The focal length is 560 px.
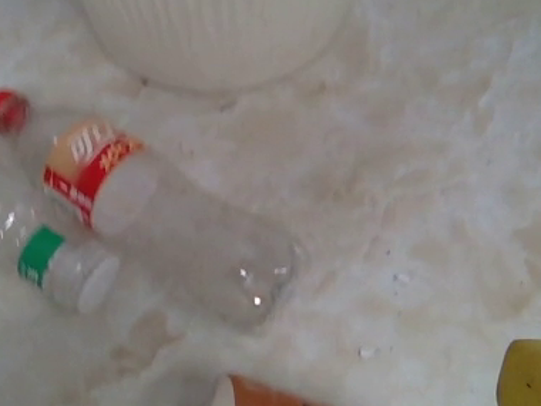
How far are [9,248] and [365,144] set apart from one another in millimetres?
241

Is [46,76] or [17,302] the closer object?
[17,302]

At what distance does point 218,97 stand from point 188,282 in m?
0.150

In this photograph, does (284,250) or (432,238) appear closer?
(284,250)

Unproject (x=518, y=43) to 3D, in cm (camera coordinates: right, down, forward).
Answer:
(18.9, -12.2, 43.4)

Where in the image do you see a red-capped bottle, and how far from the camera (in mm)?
[138,204], 354 mm

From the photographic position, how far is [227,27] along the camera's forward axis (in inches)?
13.90

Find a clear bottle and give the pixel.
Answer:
(39, 252)

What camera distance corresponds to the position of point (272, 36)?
373mm

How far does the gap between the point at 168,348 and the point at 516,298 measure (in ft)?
0.671

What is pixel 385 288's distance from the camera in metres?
0.347

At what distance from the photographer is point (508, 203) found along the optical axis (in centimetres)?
37.2

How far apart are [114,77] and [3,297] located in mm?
184

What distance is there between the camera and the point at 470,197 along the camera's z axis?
14.73 inches

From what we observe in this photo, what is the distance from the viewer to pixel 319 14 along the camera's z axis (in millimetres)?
385

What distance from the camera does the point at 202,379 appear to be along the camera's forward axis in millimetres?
323

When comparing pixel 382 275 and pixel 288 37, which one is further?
pixel 288 37

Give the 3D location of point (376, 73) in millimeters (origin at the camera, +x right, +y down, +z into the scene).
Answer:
(79, -98, 424)

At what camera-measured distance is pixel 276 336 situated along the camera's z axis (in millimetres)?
334
